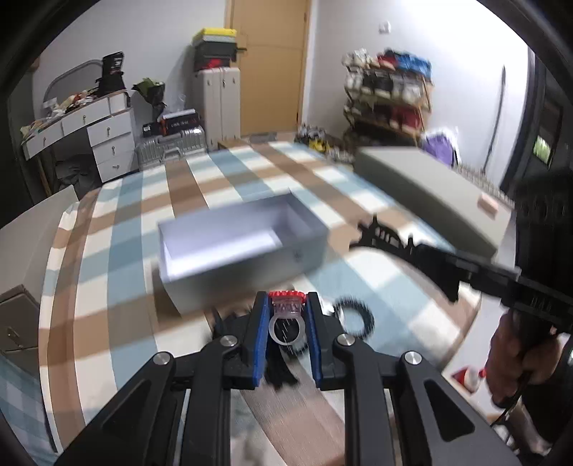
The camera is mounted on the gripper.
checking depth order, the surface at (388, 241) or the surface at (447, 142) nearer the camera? the surface at (388, 241)
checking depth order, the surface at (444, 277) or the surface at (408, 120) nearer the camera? the surface at (444, 277)
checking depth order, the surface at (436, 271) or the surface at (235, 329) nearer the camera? the surface at (235, 329)
